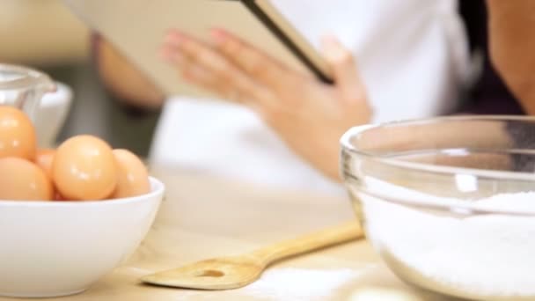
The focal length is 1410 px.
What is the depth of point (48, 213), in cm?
98.7
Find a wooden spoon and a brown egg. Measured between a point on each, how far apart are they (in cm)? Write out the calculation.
Wooden spoon: at (250, 262), depth ≈ 112.2 cm
Brown egg: at (84, 169), depth ≈ 99.9 cm
Gap in the image plane ≈ 13.8 cm
Depth gap = 112.2 - 99.9 = 12.3 cm
Straight-line distance = √(gap in the image plane² + depth gap²) = √(13.8² + 12.3²) = 18.5 cm
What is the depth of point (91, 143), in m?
1.017
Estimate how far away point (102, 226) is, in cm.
100.4
